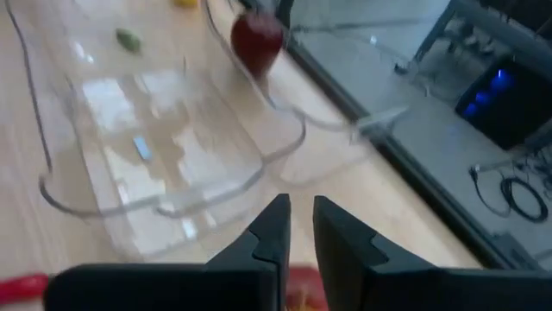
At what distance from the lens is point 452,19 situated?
240.6cm

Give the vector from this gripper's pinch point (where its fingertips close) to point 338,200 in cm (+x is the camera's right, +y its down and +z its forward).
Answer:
(5.8, 3.0, 20.4)

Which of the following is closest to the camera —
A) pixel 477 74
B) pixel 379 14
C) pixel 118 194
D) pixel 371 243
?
pixel 371 243

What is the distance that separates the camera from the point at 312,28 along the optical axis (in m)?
2.497

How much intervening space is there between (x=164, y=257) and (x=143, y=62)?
0.897 ft

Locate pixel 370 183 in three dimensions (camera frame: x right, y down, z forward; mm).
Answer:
(113, 32, 340)

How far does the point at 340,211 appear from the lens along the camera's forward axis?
90 mm

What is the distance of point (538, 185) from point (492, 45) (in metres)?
1.268

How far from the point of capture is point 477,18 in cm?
220.2

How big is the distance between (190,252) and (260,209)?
3.06 inches

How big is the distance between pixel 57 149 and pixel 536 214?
2254 mm

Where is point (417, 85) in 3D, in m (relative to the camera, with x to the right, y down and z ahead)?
(1.148, -0.588, 2.287)

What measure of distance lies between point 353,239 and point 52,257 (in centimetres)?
25.1

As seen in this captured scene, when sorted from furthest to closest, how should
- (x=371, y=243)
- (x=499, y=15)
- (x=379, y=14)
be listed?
(x=379, y=14), (x=499, y=15), (x=371, y=243)

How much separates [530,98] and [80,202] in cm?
242.9

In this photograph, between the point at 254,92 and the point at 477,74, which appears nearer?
the point at 254,92

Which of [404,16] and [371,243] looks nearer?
[371,243]

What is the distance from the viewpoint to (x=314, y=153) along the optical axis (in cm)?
34.9

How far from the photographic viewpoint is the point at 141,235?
242 millimetres

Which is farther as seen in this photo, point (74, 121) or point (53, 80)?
point (53, 80)

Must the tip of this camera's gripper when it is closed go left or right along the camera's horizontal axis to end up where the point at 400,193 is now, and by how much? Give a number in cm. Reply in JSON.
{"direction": "right", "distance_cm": 14.0}

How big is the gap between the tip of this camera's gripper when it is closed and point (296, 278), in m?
0.089

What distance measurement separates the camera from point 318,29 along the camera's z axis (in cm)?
251.2

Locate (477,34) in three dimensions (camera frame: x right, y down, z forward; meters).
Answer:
(1.748, -1.077, 2.419)

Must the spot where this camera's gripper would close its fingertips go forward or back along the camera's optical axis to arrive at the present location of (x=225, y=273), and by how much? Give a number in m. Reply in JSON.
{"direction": "back", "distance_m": 0.074}

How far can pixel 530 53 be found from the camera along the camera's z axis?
5.973ft

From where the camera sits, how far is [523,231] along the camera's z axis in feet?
5.015
